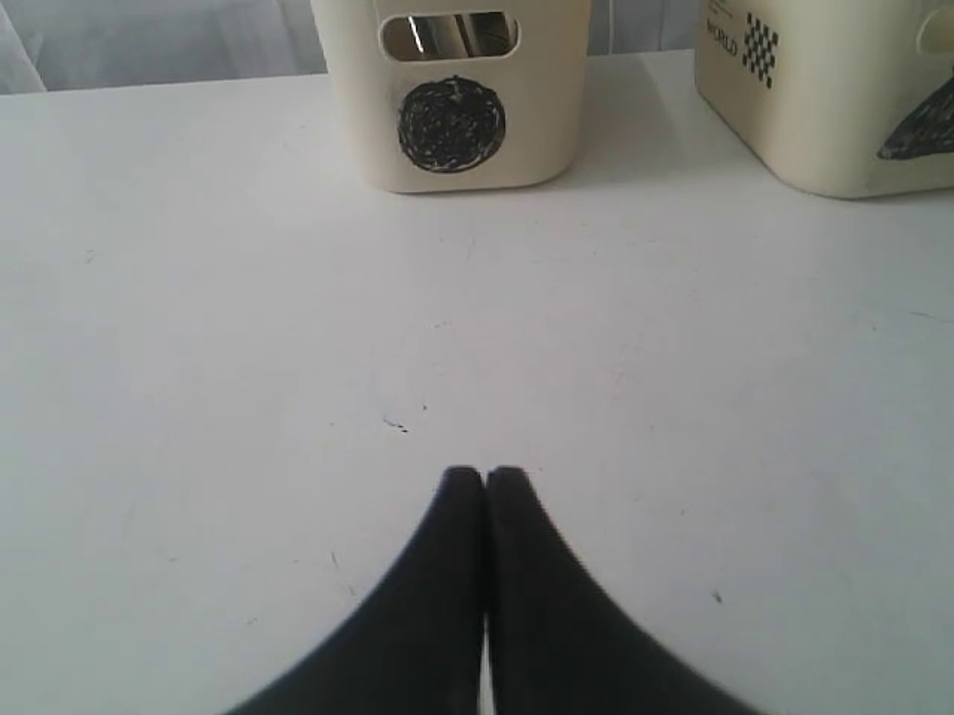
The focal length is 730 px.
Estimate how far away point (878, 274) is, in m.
0.397
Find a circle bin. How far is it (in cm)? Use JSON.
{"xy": [458, 96], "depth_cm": 44.0}
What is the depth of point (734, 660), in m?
0.241
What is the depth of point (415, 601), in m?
0.079
